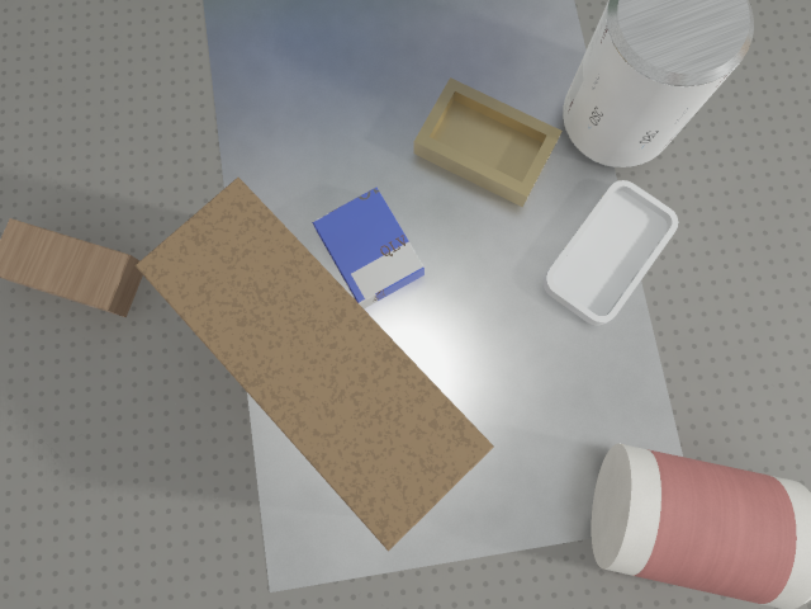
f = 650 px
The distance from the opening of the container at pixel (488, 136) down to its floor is 0.5 inches.
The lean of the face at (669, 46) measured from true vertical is 90°.
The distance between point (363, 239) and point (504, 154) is 4.3 inches.
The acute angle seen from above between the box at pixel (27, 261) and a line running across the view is 17°.
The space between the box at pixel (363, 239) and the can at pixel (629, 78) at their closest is 5.1 inches.
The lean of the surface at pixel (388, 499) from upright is 90°.
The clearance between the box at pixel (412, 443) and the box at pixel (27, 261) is 1.7 inches.
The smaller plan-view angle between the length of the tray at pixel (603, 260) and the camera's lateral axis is 53°.
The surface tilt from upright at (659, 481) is 58°.
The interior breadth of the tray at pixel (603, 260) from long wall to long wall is 1.6 inches.
